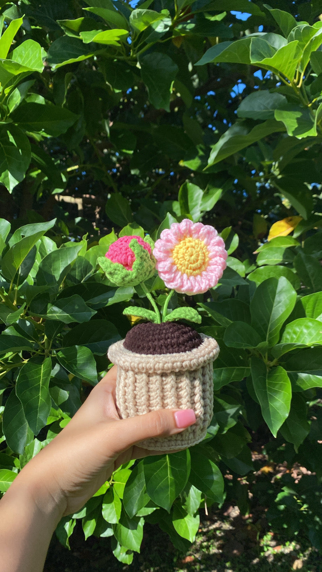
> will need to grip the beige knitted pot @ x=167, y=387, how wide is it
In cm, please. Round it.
8
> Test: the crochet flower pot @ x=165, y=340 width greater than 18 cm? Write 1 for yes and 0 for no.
0
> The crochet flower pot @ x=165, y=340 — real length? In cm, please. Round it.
17
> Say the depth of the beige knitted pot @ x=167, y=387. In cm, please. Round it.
40
